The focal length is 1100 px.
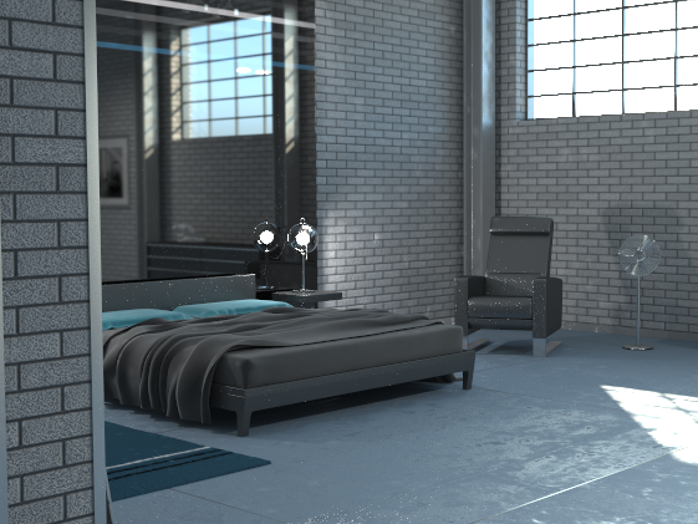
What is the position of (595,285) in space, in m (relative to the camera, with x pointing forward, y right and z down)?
(10.11, 2.29, 0.22)

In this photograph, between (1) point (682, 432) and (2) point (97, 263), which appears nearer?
(2) point (97, 263)

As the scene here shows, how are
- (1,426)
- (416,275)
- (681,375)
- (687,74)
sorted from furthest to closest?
(416,275), (687,74), (681,375), (1,426)

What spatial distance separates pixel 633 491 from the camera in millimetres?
4719

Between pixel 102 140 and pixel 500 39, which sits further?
pixel 500 39

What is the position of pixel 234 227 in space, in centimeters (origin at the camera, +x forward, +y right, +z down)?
(882, -89, -27)

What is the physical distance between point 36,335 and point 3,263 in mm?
207

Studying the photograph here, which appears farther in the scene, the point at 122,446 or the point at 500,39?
the point at 500,39

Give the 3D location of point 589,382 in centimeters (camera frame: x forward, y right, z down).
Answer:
(744, 164, 83)

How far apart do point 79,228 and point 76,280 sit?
0.14 m

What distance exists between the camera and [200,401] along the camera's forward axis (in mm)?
6171

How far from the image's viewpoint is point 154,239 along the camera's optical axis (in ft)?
27.3

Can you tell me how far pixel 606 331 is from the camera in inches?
395

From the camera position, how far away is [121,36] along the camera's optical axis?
8.06m

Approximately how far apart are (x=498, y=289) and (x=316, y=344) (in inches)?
124

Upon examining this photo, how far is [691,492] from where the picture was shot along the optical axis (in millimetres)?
4674

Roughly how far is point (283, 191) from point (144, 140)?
1352 mm

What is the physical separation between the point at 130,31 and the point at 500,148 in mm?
4138

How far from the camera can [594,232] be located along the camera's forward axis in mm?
10087

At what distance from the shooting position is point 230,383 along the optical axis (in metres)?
6.09

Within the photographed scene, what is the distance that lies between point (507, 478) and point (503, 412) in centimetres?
151

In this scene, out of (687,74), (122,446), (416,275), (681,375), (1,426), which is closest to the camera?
(1,426)

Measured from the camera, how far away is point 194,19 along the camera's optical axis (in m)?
8.49
